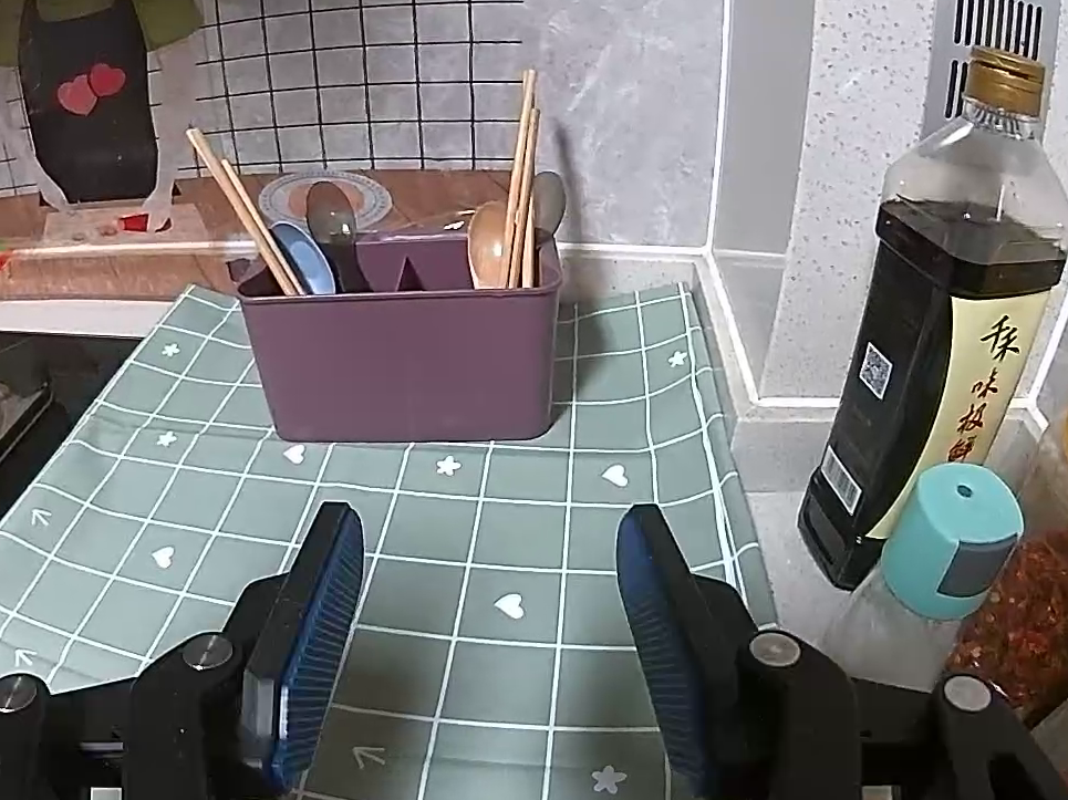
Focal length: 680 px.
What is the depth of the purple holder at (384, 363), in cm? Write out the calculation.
True size ≈ 17.7 cm
Opposite edges: (251, 339), (554, 336)
Size in pixels = √((554 - 251)² + (339 - 336)²) = 303 px
Distance from the camera = focal length × true size / size in pixels = 680 × 17.7 / 303 = 39.7 cm
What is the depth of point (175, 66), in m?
0.49
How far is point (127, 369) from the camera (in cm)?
48.6
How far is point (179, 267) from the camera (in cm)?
58.1
